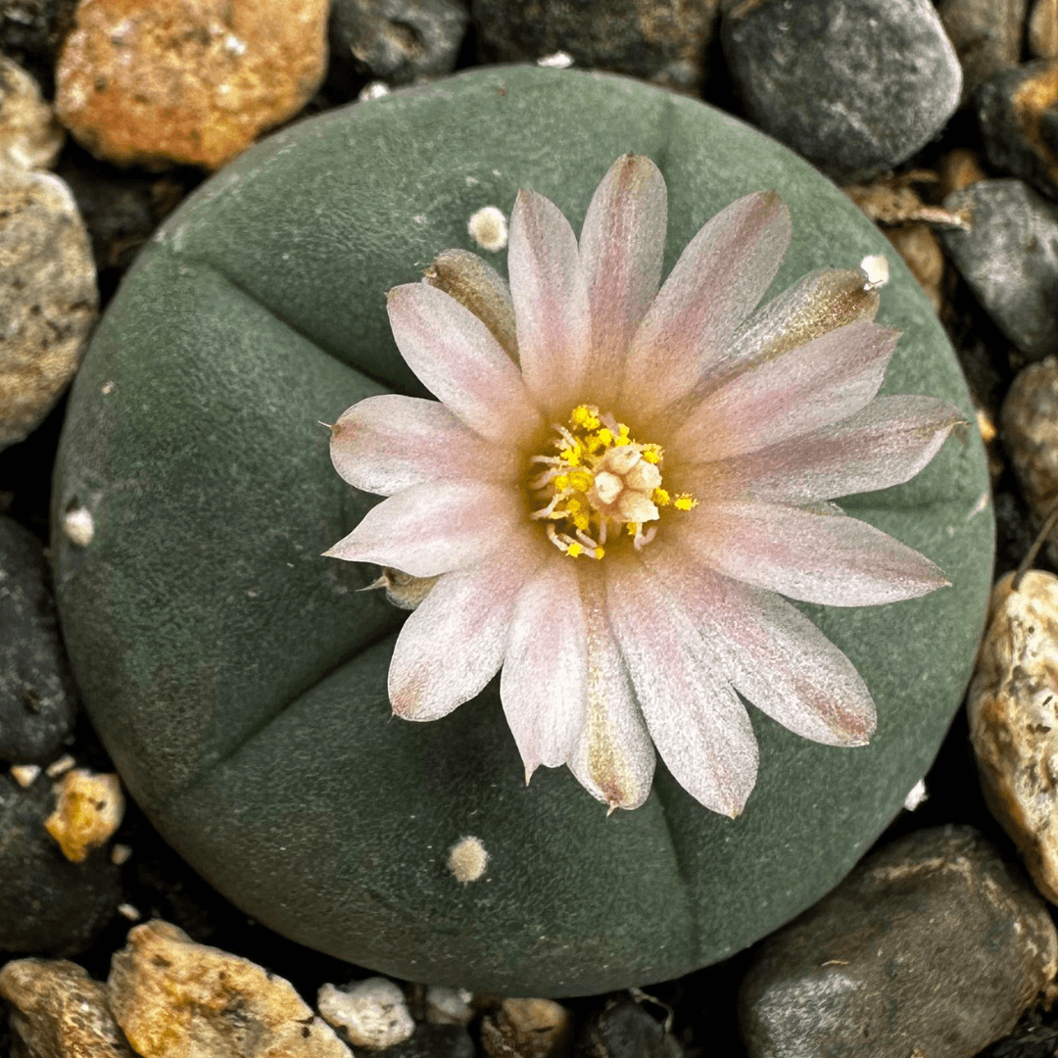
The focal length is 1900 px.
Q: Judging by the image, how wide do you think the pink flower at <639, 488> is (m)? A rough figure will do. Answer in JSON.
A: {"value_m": 0.03}
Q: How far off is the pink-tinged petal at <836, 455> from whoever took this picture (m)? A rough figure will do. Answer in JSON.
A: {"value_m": 0.10}
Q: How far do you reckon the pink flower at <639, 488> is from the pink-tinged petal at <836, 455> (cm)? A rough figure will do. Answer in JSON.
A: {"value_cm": 1}
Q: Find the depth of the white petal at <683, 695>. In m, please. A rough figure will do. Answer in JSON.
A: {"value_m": 0.10}
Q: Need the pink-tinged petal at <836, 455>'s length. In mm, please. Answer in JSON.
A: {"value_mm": 15}
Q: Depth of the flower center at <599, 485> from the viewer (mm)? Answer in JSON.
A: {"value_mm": 99}
